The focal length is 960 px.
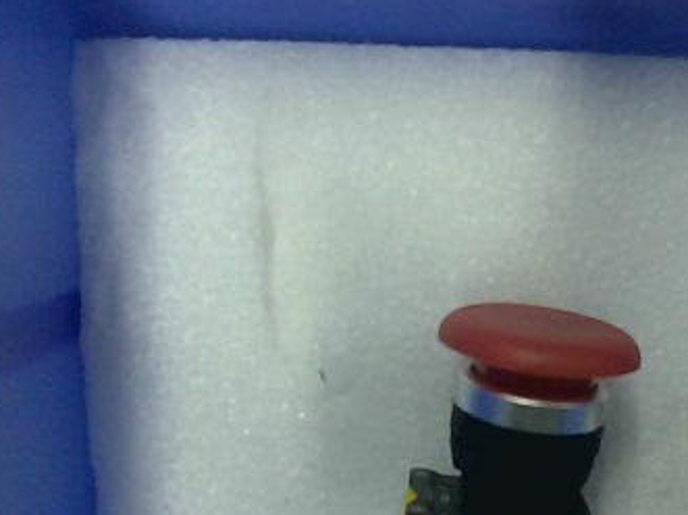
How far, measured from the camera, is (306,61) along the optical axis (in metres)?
0.205

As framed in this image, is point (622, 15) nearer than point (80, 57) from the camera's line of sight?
Yes

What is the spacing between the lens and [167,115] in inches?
8.18

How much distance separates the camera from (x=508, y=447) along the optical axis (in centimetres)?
17.6

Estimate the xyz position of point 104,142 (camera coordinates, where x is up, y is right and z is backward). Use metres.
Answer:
(0.023, -0.049, -0.210)

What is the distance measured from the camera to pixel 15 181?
0.188 m

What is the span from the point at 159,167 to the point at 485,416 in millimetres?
86

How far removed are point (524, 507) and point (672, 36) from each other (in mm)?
99

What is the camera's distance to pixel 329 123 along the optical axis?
0.672 feet

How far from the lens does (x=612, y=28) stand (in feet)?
0.626

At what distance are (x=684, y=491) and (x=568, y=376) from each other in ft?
0.182

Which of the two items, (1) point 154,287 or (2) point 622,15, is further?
(1) point 154,287

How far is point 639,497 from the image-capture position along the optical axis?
0.669ft

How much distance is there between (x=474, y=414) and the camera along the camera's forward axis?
0.587 feet

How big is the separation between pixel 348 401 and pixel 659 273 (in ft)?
0.239

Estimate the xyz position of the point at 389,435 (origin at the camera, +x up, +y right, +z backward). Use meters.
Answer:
(-0.039, 0.010, -0.208)

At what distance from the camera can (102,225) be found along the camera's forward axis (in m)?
0.211

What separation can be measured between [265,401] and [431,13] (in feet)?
0.287

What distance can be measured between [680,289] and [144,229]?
0.376 feet

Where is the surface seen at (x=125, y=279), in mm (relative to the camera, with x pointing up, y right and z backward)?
(-5, -45, -211)
